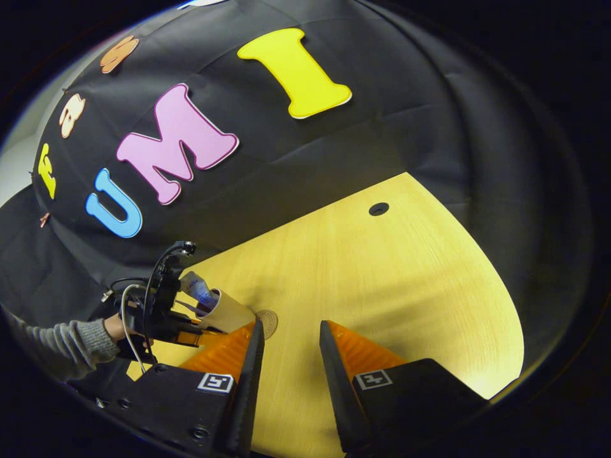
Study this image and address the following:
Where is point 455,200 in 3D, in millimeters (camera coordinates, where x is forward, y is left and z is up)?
(482, -447, 100)

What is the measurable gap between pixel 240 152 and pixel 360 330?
50.6 cm

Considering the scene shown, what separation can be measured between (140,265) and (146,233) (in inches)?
11.92

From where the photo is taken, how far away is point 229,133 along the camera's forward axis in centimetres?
43.0

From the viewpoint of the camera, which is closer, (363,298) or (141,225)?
(363,298)

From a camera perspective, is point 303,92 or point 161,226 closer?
point 303,92

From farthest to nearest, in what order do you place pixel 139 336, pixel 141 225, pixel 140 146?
pixel 141 225 → pixel 140 146 → pixel 139 336

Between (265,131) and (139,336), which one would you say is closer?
(139,336)

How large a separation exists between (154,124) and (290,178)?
1.427 feet

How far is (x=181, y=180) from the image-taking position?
50.7 cm

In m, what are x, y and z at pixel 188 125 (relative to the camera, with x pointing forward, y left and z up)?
(0.397, 0.292, 0.307)

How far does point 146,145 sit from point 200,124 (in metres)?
0.19

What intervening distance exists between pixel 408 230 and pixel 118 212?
37.32 inches

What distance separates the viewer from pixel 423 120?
0.39 meters

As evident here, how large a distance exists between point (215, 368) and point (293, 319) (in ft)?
0.91

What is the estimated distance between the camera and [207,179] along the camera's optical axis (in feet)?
1.69

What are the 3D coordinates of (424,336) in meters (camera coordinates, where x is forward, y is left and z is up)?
(0.190, -0.155, -0.150)

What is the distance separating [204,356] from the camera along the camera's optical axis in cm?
8.6

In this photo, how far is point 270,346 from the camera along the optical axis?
30.1 centimetres

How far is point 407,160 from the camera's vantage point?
1.582 ft

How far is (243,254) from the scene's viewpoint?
66.6 centimetres

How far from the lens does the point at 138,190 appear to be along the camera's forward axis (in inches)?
19.82

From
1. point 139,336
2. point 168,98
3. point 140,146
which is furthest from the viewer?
point 140,146
